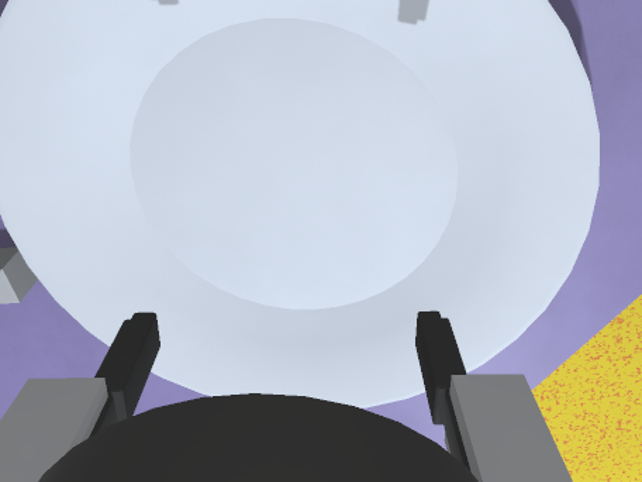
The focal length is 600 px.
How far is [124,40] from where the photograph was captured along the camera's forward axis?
24.0 cm

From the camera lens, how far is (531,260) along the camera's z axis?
27.2cm

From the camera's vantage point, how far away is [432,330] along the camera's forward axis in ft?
0.534

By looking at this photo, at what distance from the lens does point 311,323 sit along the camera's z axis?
1.052ft

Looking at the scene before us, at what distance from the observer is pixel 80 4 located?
0.741 ft

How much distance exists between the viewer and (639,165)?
0.260 metres

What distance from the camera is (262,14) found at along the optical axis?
0.234 m

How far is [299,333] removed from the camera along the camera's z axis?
32.3 centimetres
